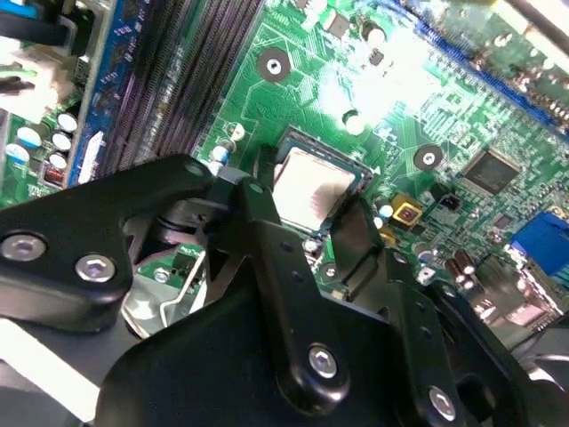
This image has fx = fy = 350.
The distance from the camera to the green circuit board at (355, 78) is 13.0 cm.
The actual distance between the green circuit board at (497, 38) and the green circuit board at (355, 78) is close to 6.5 cm.
